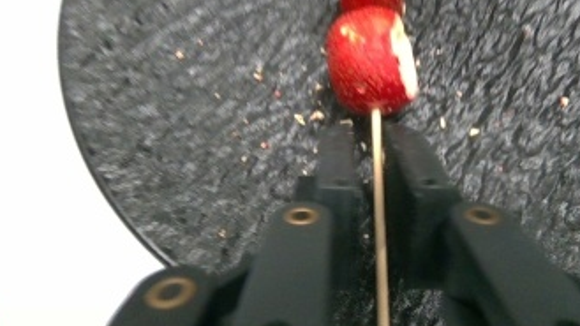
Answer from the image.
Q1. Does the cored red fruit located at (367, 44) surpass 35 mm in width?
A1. no

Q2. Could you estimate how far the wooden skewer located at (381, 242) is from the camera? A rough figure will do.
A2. About 0.09 m.

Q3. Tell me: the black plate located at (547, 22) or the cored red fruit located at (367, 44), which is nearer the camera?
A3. the cored red fruit

